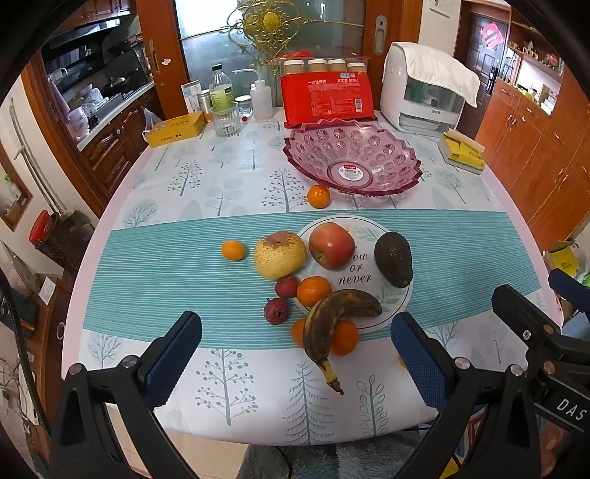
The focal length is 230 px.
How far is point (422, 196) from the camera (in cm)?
42.6
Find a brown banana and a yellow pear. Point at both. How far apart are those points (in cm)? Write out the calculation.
Brown banana: pixel (341, 303), depth ≈ 25.8 cm
Yellow pear: pixel (279, 253), depth ≈ 28.2 cm
Gap across the image ≈ 9.4 cm
Depth gap = 28.2 − 25.8 = 2.4 cm
Straight-line distance = √(gap across the image² + depth gap²) = √(9.4² + 2.4²) = 9.7 cm
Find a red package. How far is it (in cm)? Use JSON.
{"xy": [328, 95], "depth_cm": 51.5}
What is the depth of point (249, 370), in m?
0.259
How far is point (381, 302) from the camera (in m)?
0.306
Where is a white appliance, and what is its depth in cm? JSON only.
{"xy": [427, 87], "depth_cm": 43.8}
